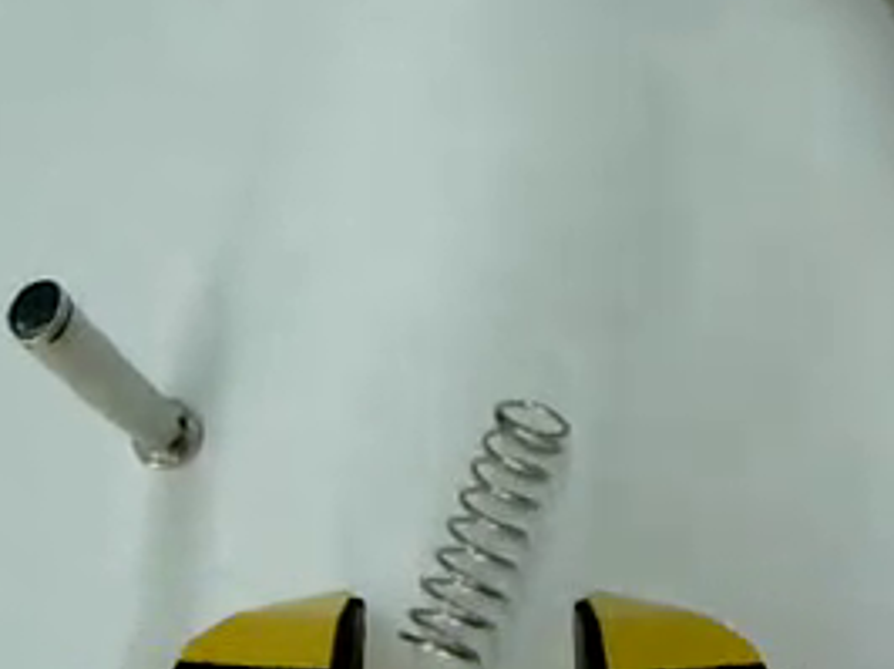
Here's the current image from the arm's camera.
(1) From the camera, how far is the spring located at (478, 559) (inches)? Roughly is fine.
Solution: ~5 inches.
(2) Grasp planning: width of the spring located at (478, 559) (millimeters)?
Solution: ~16 millimeters.
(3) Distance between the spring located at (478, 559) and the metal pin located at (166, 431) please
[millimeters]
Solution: ~71 millimeters.
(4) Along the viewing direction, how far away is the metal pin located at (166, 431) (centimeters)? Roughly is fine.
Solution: ~14 centimeters.
